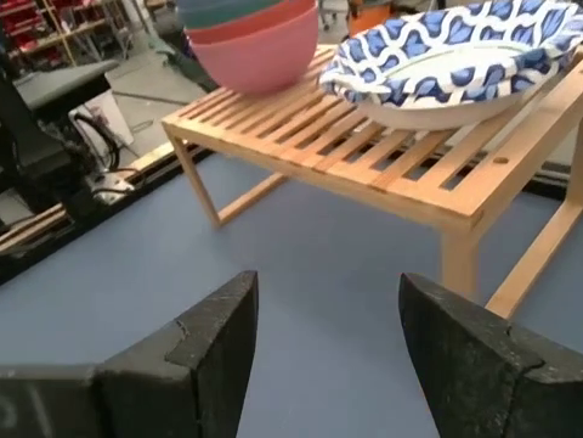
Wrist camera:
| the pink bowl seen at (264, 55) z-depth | 0.415 meters. |
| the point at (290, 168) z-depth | 0.330 meters. |
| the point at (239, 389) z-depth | 0.086 meters. |
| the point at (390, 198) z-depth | 0.256 meters. |
